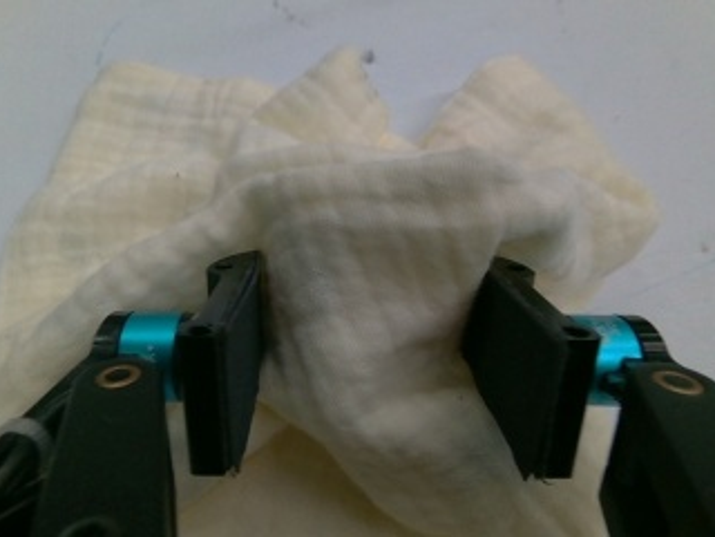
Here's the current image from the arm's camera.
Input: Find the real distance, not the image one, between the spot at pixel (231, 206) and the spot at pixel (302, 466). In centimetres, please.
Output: 6.8
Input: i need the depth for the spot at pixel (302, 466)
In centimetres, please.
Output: 12.3
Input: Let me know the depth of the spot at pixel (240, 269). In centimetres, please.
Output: 9.2
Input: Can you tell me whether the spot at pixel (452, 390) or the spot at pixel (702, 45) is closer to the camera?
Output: spot at pixel (452, 390)
